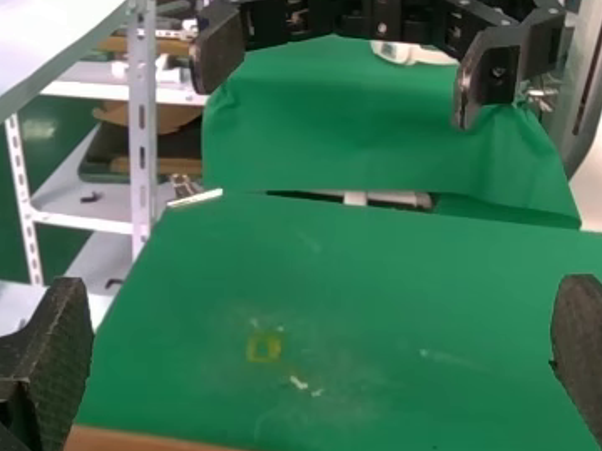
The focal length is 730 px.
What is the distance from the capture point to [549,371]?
686mm

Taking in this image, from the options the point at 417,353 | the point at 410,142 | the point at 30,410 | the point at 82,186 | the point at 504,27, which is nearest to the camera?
the point at 30,410

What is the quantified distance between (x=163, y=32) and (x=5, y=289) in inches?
35.62

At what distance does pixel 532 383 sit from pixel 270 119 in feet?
2.817

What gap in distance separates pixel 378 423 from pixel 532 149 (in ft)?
2.950

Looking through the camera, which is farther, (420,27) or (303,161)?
(303,161)

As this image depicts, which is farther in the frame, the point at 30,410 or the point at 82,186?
the point at 82,186

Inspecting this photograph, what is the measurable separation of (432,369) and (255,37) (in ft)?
1.417

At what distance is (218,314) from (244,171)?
742 millimetres

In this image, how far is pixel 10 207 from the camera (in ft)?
7.793

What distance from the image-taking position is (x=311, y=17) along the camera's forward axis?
1.113 ft

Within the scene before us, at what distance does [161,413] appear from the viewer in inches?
23.84

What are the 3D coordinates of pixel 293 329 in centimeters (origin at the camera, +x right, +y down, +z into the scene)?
(-0.8, 10.3, 71.2)

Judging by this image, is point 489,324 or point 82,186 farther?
point 82,186

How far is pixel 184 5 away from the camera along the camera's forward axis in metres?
1.914

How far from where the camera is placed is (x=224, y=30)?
0.306 meters

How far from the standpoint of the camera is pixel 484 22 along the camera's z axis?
0.291 meters

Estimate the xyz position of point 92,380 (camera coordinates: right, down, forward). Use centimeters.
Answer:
(-18.5, 13.8, 63.4)

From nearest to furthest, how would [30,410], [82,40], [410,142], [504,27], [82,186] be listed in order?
[30,410] < [504,27] < [82,40] < [410,142] < [82,186]

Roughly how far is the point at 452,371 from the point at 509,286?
0.166 metres

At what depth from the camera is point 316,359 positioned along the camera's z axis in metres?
0.677

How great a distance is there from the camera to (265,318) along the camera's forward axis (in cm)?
72.2

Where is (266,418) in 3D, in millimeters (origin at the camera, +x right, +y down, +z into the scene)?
(-30, 164, 610)
